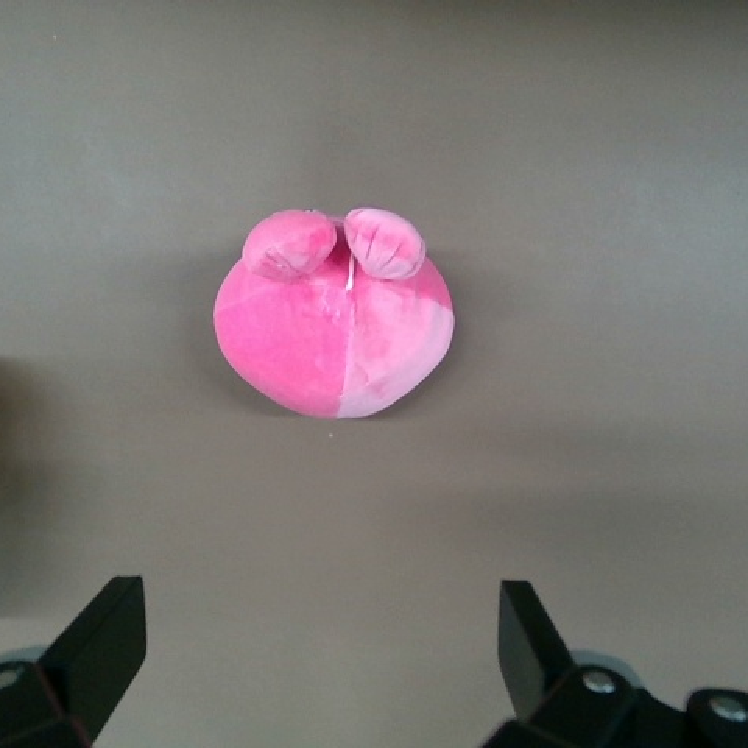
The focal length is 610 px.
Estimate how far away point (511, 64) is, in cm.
52.0
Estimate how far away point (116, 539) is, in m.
0.57
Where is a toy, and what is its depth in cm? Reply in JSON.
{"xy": [335, 315], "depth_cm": 40.5}
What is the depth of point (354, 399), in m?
0.45
